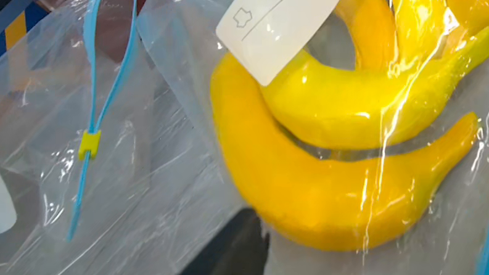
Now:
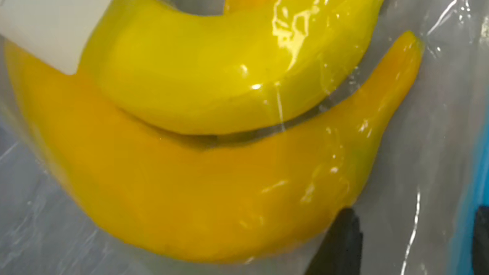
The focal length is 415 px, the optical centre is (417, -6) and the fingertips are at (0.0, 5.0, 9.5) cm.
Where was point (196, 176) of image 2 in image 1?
[315, 167]
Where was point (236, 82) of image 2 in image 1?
[356, 104]
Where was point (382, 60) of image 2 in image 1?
[450, 129]
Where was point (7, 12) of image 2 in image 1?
[244, 44]
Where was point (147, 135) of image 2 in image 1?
[288, 142]
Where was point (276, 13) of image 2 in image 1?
[390, 68]
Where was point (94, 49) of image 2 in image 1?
[281, 75]
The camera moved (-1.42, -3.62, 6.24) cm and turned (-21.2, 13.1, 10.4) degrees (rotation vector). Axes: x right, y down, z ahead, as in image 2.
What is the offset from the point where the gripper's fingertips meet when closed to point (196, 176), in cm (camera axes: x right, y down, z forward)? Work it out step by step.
In image 1: (315, 167)
Lens distortion: small
Without the rotation = (315, 167) rotated by (21.2, -13.1, -10.4) degrees = (240, 34)
Parallax in y = 34 - 176 = -142 px
Pixels from centre = 34 - (-6) = 40 px
Depth = (focal length * move down - pixels from centre * move ahead) / parallax = (415 * (-3.62) - 40 * 6.24) / (-142) = (-1502.3 - 249.6) / (-142) = -1751.9 / (-142) = 12.3 cm
Right of the camera ~ -6.6 cm
Down from the camera ~ 5.1 cm
Offset = (right, down, depth) - fingertips = (-6.6, 5.1, 12.3) - (0.0, 5.0, 9.5) = (-6.6, 0.1, 2.8) cm
Between the fingers? no
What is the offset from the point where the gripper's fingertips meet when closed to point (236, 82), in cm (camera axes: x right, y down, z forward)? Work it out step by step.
In image 1: (356, 104)
Lens distortion: small
Without the rotation = (356, 104) rotated by (21.2, -13.1, -10.4) degrees = (265, -32)
Parallax in y = -32 - 82 = -114 px
Pixels from centre = -32 - (-6) = -26 px
Depth = (focal length * move down - pixels from centre * move ahead) / parallax = (415 * (-3.62) - (-26) * 6.24) / (-114) = (-1502.3 - (-162.24)) / (-114) = -1340.06 / (-114) = 11.8 cm
Right of the camera = (x - centre x) * depth / focal length = (236 - 417) * 11.8 / 415 = -5.1 cm
Down from the camera = (y - centre y) * depth / focal length = (82 - (-6)) * 11.8 / 415 = 2.5 cm
Offset = (right, down, depth) - fingertips = (-5.1, 2.5, 11.8) - (0.0, 5.0, 9.5) = (-5.1, -2.5, 2.3) cm
Between the fingers? no
